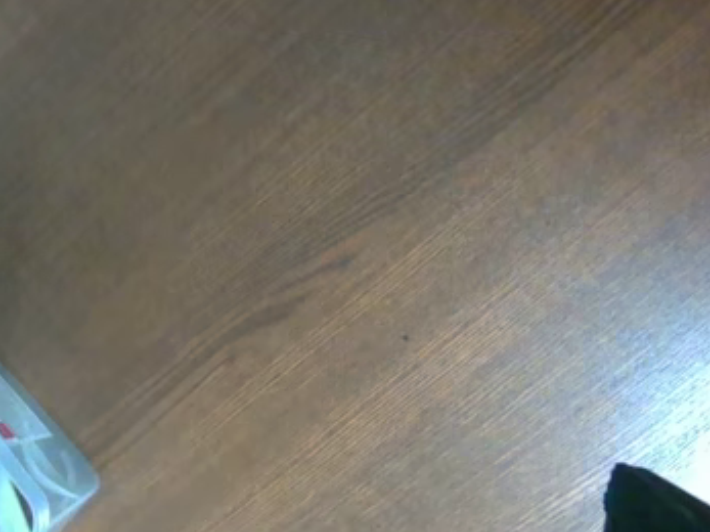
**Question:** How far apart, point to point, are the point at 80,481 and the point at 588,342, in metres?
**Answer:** 0.309 m

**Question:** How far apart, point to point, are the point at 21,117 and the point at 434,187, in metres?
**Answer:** 0.287 m

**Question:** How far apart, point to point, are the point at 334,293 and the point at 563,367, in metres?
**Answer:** 0.139 m

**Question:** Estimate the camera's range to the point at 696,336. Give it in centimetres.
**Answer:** 40.7 cm

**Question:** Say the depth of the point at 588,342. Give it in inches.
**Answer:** 16.1 in

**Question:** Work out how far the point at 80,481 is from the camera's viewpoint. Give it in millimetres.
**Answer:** 376 mm

